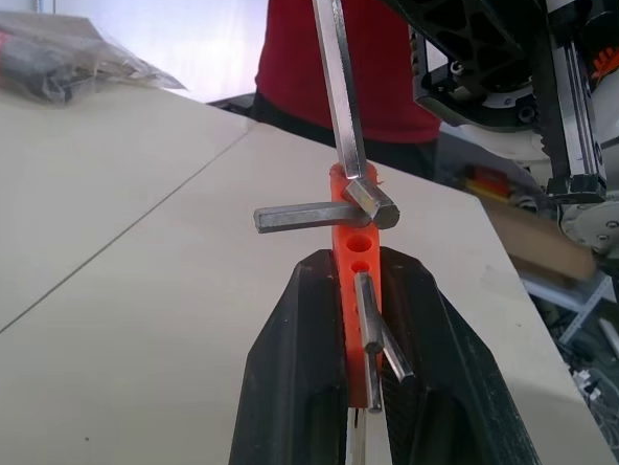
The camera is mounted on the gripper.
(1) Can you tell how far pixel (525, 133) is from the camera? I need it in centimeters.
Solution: 12.3 cm
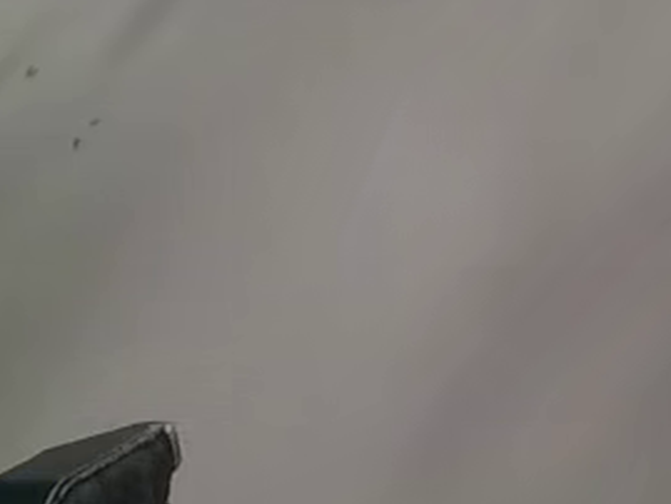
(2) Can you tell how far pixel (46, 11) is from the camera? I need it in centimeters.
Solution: 32.6 cm
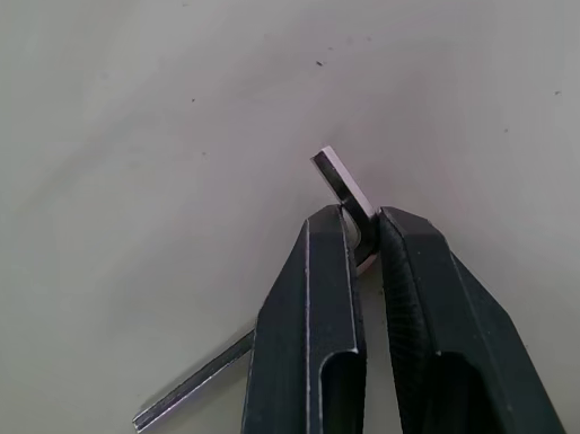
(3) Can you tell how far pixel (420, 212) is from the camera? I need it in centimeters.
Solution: 10.2 cm
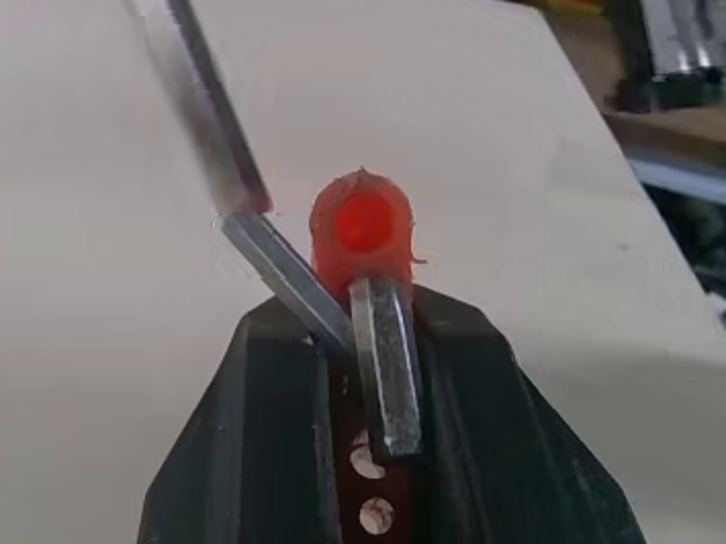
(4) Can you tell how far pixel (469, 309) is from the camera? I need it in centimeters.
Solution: 8.5 cm
